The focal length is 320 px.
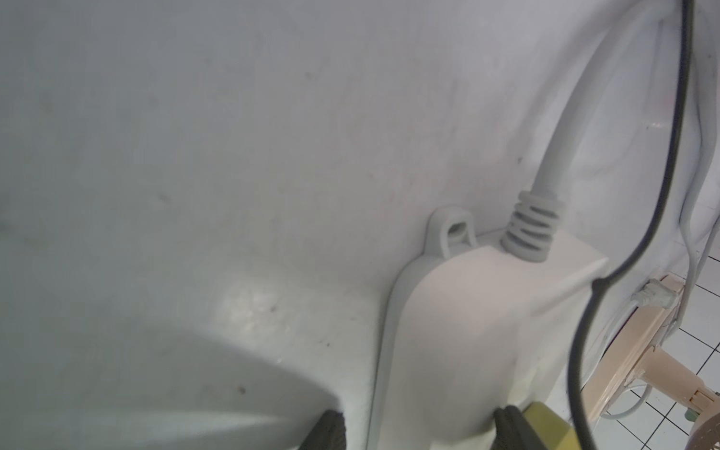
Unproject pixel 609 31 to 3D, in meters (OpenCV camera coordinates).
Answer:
(0.065, -0.047, 0.077)

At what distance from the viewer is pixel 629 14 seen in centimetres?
7.7

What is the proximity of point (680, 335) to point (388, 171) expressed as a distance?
74.6 cm

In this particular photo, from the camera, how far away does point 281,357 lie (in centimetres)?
7.3

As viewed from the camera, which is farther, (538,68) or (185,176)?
(538,68)

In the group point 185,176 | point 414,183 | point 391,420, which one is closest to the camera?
point 185,176

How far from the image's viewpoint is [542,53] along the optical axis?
0.070 meters

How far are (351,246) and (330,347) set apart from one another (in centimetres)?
2.7

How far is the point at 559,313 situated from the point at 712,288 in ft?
2.232

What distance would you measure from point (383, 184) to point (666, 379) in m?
0.509

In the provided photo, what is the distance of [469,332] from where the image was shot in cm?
6.7

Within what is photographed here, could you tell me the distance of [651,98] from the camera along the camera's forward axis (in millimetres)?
109

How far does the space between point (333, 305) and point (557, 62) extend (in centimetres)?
7.6

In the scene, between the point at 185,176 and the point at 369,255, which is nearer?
the point at 185,176

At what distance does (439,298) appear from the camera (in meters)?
0.073

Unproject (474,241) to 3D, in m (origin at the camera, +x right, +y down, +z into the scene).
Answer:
(0.031, 0.004, 0.082)

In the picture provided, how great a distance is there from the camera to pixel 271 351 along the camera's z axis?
0.070 metres

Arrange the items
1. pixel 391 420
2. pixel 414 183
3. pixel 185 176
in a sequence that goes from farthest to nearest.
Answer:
pixel 391 420 > pixel 414 183 > pixel 185 176

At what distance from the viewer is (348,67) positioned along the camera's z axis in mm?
51

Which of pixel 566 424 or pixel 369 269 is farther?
pixel 566 424

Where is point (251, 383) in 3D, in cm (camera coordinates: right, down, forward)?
(-2.3, 3.2, 7.1)

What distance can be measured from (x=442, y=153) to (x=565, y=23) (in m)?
0.040

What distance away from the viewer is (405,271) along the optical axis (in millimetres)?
80
